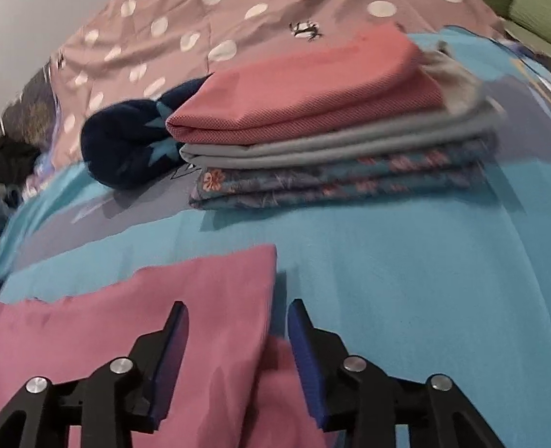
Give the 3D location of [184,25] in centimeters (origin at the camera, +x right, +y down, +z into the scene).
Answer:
(-25.7, -60.9, 73.1)

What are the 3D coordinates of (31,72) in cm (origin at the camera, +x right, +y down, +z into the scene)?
(-114.4, -75.7, 93.7)

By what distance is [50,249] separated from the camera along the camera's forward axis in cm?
32.5

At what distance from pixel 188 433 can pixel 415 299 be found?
5.19 inches

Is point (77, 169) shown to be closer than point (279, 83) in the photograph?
No

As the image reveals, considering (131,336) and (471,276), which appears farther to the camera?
(131,336)

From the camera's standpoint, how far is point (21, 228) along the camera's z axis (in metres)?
0.69

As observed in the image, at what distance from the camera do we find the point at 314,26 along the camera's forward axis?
58.0cm

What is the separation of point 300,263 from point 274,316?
3.5 centimetres

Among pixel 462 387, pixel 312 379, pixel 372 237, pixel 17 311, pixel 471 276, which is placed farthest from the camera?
pixel 17 311

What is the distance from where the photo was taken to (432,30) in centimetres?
47.8

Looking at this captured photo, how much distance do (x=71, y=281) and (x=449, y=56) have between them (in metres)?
0.39

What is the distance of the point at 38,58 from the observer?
0.90 m

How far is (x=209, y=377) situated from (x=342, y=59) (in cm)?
22.2

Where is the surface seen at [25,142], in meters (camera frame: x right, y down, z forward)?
(-1.089, -0.377, 0.938)

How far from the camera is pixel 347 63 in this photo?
18.3 cm

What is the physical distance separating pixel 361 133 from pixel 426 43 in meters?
0.38

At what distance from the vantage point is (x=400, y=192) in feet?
0.59

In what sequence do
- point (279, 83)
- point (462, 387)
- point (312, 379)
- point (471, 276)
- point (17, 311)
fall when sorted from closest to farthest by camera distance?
point (312, 379)
point (462, 387)
point (471, 276)
point (279, 83)
point (17, 311)

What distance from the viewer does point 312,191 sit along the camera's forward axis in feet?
0.64

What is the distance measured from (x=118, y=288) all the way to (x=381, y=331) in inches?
7.45

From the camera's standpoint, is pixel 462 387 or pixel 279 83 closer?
pixel 462 387

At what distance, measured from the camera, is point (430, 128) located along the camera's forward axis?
6.22 inches
